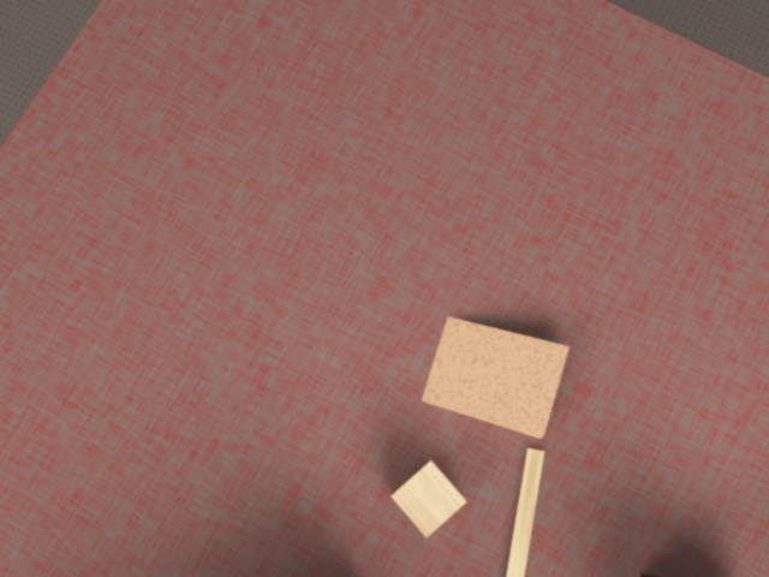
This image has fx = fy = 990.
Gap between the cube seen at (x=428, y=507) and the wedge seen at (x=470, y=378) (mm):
33
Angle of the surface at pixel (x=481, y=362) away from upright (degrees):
75
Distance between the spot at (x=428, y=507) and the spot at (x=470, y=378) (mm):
81
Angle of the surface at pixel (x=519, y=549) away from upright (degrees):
90
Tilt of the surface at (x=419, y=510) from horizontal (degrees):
0
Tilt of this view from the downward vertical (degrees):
14
